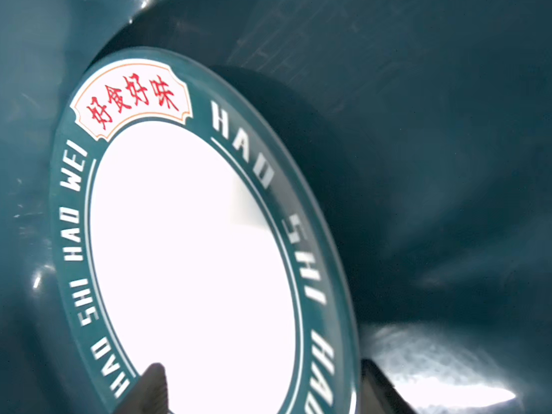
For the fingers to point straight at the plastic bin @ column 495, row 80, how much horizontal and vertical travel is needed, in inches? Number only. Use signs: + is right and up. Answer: (2.3, 2.9)
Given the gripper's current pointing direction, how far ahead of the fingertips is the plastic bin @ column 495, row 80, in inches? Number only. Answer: 0.8
